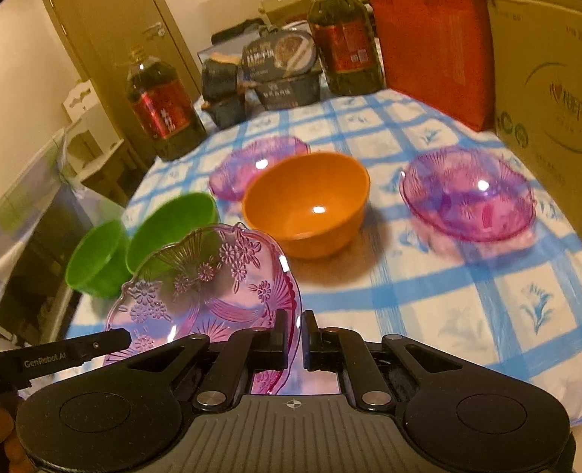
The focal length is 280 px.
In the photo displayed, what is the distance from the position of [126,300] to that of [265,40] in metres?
0.695

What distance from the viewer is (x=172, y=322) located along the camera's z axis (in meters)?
0.208

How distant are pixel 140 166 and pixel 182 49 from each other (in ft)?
2.966

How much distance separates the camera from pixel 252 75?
0.665 metres

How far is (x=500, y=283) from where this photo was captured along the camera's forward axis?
0.240m

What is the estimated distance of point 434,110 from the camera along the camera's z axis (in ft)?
1.664

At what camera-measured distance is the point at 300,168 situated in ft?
1.207

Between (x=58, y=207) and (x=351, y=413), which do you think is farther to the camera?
(x=58, y=207)

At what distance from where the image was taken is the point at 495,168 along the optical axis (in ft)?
1.036

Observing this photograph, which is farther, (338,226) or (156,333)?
(338,226)

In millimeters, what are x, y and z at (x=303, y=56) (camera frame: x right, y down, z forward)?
(30, -444, 591)

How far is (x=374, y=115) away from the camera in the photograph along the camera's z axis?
0.552 m

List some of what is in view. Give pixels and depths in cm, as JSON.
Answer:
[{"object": "desk", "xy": [463, 290], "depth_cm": 25.2}]

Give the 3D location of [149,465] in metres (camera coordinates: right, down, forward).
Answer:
(-0.025, 0.040, 0.032)

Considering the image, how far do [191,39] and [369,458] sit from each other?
7.133 ft

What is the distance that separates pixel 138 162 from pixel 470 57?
6.550 feet

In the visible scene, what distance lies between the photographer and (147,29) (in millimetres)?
1398

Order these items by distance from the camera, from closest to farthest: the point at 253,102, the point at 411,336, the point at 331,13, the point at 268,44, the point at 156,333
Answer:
the point at 156,333 < the point at 411,336 < the point at 331,13 < the point at 268,44 < the point at 253,102
